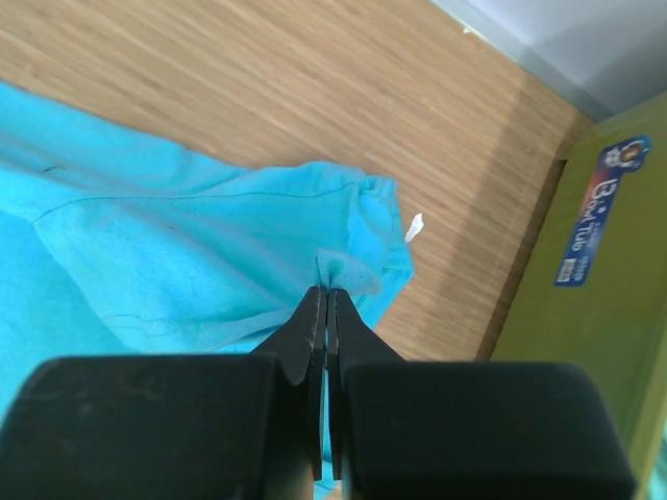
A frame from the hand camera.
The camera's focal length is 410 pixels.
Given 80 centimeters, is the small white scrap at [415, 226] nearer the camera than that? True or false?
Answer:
true
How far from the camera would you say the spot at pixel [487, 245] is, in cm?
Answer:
Depth: 36.0 centimeters.
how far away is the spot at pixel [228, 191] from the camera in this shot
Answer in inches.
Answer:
About 11.4 inches from the camera.
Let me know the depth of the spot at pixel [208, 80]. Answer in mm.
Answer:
Estimated at 304 millimeters.
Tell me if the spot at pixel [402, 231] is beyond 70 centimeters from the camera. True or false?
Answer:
false
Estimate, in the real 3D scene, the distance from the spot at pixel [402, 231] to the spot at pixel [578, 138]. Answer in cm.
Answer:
That's roughly 21.4 centimeters.
